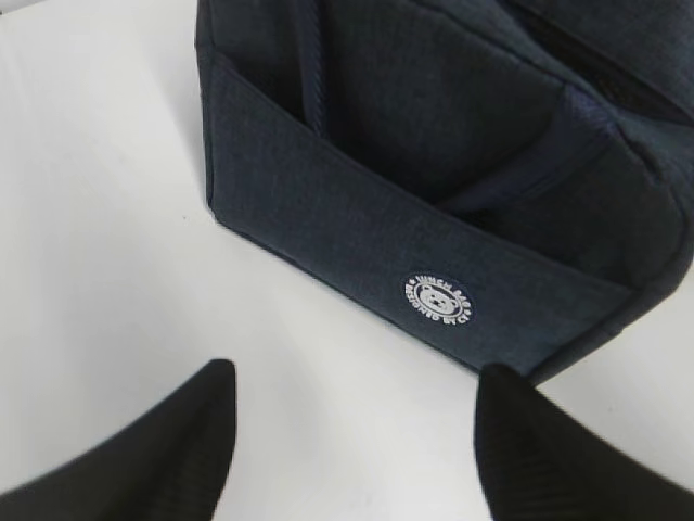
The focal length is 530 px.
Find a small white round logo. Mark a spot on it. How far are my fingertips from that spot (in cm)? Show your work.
Where the fingertips would meet: pixel (359, 400), depth ≈ 12.0 cm
Small white round logo: pixel (435, 297), depth ≈ 26.2 cm
Ahead = object depth - fingertip depth = 26.2 - 12.0 = 14.2 cm
Right of the fingertips ≈ 4.1 cm
Down from the fingertips ≈ -0.8 cm
Total distance = sqrt(ahead^2 + right^2 + down^2) = sqrt(14.2^2 + 4.1^2 + (-0.8)^2) = 14.8 cm
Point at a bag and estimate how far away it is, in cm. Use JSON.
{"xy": [473, 165], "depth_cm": 20.5}
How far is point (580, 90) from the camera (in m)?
0.159
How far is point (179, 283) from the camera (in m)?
0.330
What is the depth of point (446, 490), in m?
0.285
